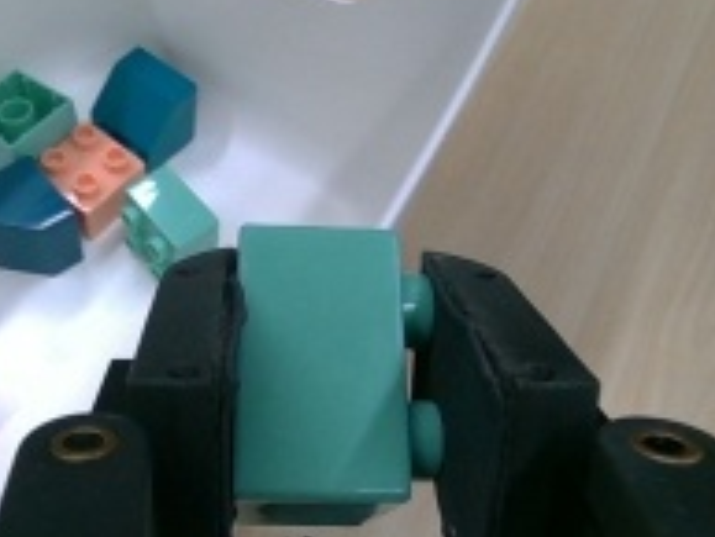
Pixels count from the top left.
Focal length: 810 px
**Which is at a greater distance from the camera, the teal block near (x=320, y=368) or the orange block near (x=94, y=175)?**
orange block

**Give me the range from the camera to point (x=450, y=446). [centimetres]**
8.0

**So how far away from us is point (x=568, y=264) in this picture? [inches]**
13.3

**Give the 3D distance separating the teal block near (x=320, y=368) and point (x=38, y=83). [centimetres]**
25.1

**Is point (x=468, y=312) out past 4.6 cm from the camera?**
Yes

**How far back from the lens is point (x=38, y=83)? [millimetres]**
291

